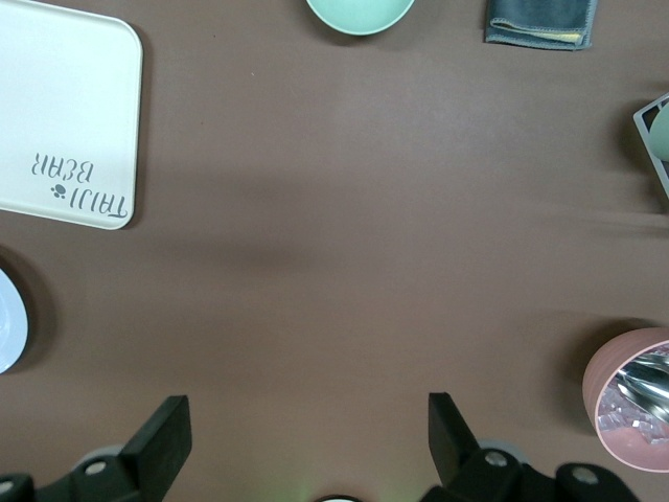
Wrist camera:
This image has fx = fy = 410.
am i right that the surface at (166, 483) is further from camera than the surface at (534, 162)
(Y/N)
N.

If you stretched a string from the surface at (365, 238) straight to the surface at (534, 162), how long would it be? (in centimetres) Roughly is fine. Reply in plain English.
It's about 24 centimetres.

What's the range from the camera to the surface at (333, 156)? (in centimetres) Roughly is fine. Reply in plain English.
About 53 centimetres.

At what distance from the camera does the surface at (614, 174) appear? (in centimetres) Roughly is fine. Reply in plain English.
Roughly 52 centimetres from the viewpoint.

Depth reading at the surface at (365, 238)? (in centimetres) Roughly is fine. Reply in plain English.
Roughly 55 centimetres from the viewpoint.

what depth is the surface at (78, 154) at
(in centimetres) Roughly is fine. Reply in plain English.
It's roughly 54 centimetres from the lens.

